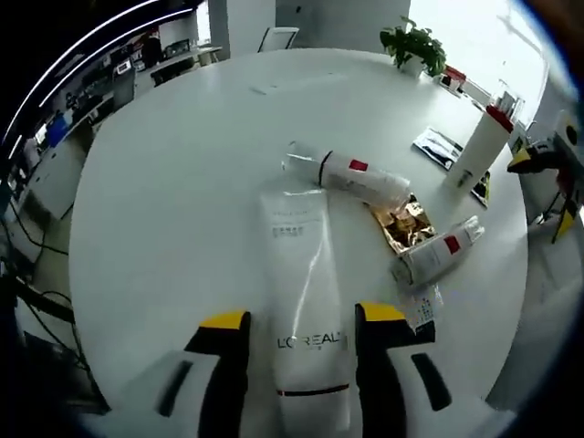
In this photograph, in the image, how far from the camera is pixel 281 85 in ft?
1.138

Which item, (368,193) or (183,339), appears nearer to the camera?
(183,339)

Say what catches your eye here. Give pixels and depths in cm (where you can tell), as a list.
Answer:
- round white table (173, 182): 18.8 cm
- crumpled gold wrapper (406, 224): 15.8 cm
- potted plant (415, 41)
- small sachet (420, 306): 11.9 cm

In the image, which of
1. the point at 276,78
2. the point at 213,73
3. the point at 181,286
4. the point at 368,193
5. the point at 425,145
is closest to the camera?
the point at 181,286

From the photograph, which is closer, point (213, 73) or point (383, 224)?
point (383, 224)

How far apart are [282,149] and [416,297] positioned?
8.10 inches

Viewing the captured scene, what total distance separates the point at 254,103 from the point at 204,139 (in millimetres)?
121

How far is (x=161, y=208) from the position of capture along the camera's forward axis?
6.67 inches

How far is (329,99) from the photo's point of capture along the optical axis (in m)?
0.302

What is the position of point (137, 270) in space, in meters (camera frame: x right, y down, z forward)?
(-0.151, 0.050, 0.131)

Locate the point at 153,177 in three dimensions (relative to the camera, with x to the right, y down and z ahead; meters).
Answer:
(-0.184, -0.053, 0.196)

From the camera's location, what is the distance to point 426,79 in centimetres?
65.6

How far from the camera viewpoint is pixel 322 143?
222 mm

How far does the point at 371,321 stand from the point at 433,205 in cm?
16.3

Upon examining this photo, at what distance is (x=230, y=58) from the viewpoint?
2.061ft

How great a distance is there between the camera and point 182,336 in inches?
4.20

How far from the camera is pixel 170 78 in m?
1.856

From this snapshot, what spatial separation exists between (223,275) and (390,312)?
0.118m
